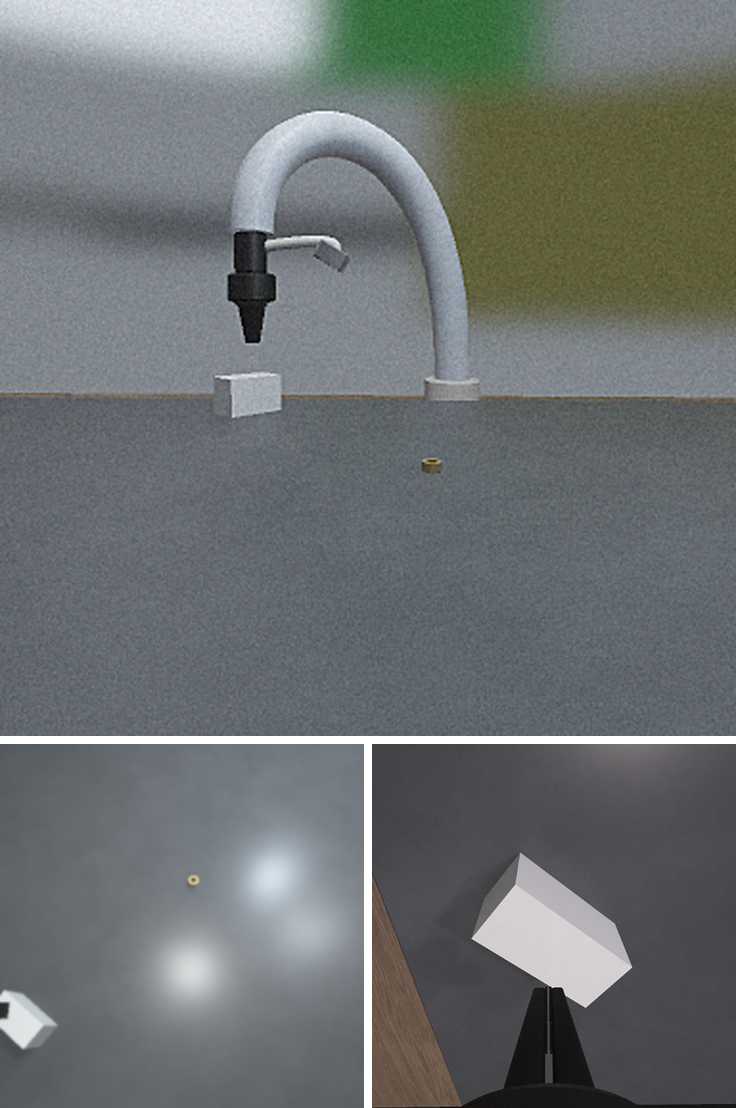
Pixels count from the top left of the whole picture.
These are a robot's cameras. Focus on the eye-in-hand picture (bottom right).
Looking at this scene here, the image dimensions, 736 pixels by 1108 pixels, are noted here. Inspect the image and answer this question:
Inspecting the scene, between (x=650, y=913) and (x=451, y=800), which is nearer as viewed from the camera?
(x=451, y=800)

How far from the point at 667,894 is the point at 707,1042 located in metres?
0.15

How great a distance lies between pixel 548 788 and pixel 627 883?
0.242 feet

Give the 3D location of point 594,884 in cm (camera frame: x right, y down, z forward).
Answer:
(2.5, -2.6, 20.3)

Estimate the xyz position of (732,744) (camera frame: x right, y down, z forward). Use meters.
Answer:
(0.090, -0.091, 0.167)

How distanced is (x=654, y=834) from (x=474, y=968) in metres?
0.15

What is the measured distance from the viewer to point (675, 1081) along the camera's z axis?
308 mm

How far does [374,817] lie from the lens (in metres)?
0.18

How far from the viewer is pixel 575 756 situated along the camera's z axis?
167 millimetres

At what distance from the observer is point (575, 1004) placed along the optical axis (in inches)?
9.95

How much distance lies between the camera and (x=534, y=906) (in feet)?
0.51

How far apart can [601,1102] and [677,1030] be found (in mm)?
230

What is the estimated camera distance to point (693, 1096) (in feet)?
1.05

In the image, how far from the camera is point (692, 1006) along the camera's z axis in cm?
25.9

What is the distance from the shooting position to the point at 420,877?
7.69 inches
